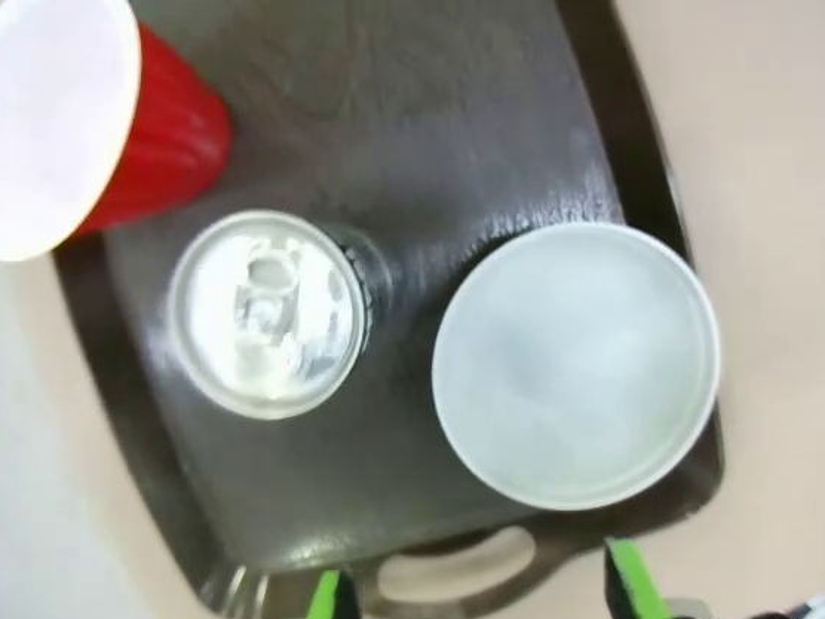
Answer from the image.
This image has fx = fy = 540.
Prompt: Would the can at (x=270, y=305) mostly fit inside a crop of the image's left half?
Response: yes

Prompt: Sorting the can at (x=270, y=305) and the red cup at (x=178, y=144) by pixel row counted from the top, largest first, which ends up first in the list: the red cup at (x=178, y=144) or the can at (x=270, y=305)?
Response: the can

